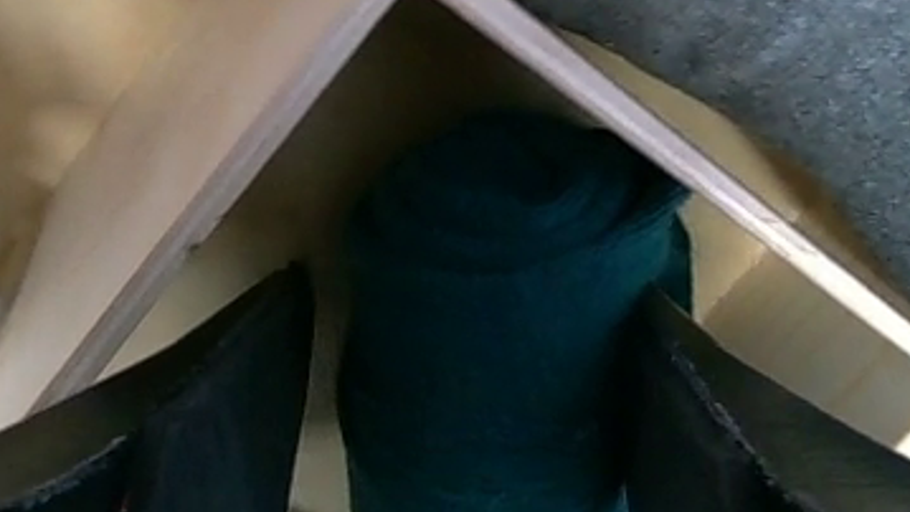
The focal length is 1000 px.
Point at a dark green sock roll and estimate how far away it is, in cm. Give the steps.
Position in the image: (498, 449)
Endpoints: (335, 406), (621, 449)
Size in the image = √((621 - 335)² + (449 - 406)²) = 289 px
True size ≈ 3.8 cm
Depth = focal length × true size / size in the image = 1000 × 3.8 / 289 = 13.1 cm
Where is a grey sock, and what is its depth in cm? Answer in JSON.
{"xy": [883, 69], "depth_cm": 12.1}
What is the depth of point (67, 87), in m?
0.131
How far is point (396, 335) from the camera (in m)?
0.125
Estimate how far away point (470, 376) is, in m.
0.122
